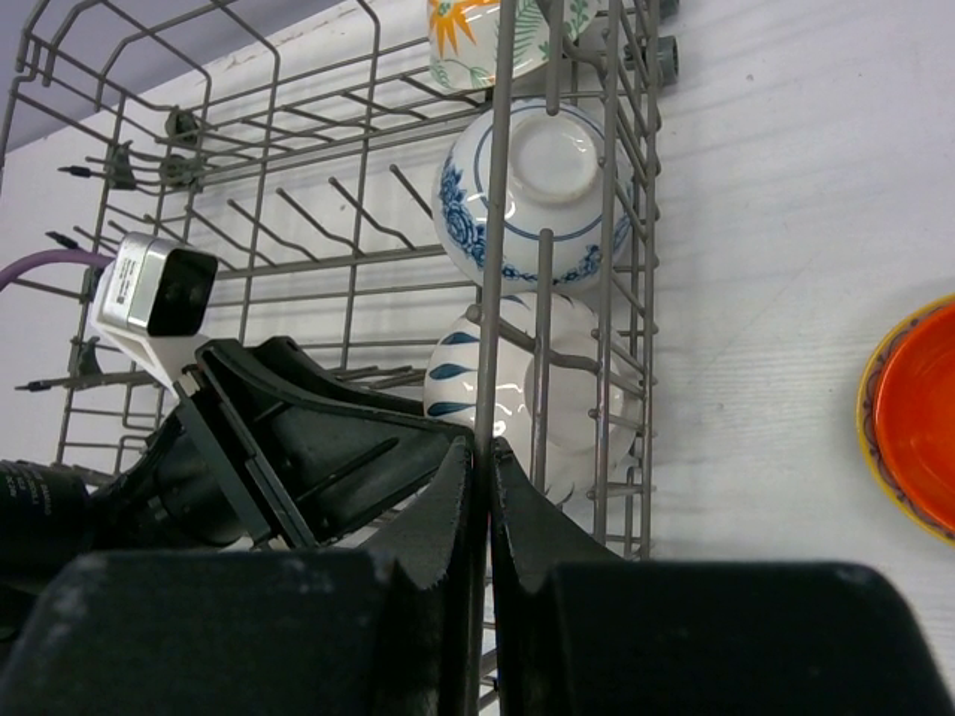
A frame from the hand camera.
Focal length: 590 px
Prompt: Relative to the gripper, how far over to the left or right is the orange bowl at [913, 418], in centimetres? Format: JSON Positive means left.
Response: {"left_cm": -19.4}

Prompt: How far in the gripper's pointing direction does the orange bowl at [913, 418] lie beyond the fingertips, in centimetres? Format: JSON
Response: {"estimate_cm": 6.9}

